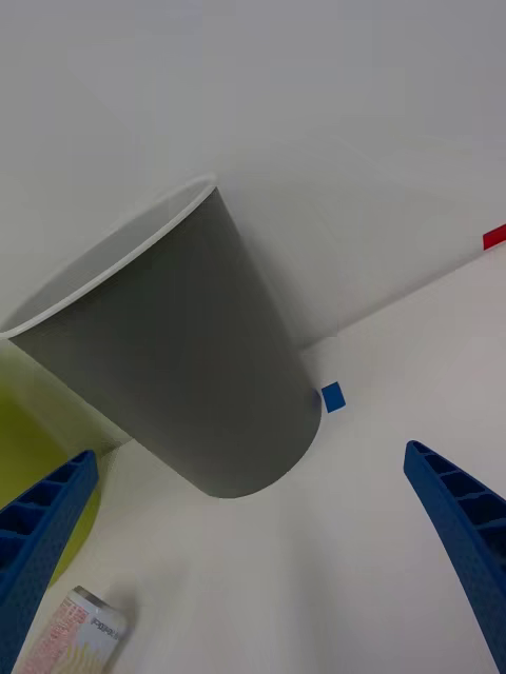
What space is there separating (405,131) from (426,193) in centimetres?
6.7

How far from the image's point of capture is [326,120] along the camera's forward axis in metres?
0.38

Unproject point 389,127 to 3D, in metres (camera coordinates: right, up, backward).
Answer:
(0.131, 0.200, -0.389)

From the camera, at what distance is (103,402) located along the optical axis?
0.30 metres

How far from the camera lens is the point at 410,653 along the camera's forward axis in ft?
0.72

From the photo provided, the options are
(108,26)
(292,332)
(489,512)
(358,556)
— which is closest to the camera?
(489,512)

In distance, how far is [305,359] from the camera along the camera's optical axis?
0.48 meters

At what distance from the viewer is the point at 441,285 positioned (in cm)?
45.1

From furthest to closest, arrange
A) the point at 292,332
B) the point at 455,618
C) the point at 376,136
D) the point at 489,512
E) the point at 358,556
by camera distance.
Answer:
the point at 292,332 → the point at 376,136 → the point at 358,556 → the point at 455,618 → the point at 489,512

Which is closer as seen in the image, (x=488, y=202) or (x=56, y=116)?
(x=56, y=116)

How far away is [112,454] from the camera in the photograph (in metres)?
0.55

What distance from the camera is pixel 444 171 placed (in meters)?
0.41

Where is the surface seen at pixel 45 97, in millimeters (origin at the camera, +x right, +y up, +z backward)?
(-177, 208, -352)

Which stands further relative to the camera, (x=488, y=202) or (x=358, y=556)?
(x=488, y=202)

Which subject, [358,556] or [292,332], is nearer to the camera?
[358,556]

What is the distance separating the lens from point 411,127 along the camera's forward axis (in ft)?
1.28

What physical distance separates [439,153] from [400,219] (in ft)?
0.23

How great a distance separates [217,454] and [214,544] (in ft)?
0.26

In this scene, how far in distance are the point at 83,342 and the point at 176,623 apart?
22.0 centimetres

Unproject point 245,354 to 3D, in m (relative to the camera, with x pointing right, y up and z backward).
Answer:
(-0.005, -0.012, -0.306)

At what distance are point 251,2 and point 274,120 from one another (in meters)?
0.09

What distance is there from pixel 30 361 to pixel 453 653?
1.538 feet

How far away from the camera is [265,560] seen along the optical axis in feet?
1.00
